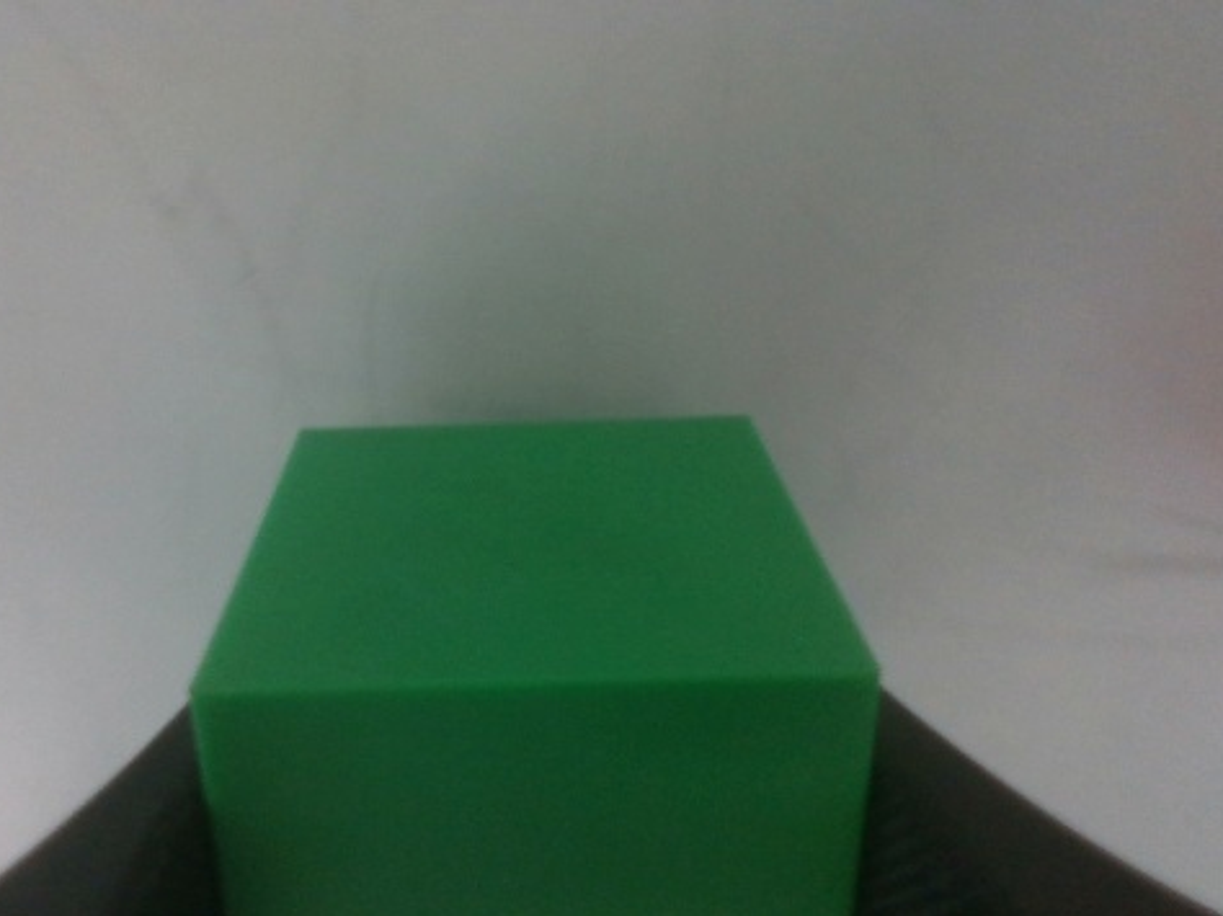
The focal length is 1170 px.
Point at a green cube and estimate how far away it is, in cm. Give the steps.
Location: (535, 685)
Opposite edges: (199, 673), (875, 673)
Apparent size = 875 − 199 = 676 px
Real size ≈ 4.8 cm
Depth = focal length × real size ÷ apparent size = 1170 × 4.8 ÷ 676 = 8.3 cm
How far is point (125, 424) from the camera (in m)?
0.146
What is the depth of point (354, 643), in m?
0.085
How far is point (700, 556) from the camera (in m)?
0.098
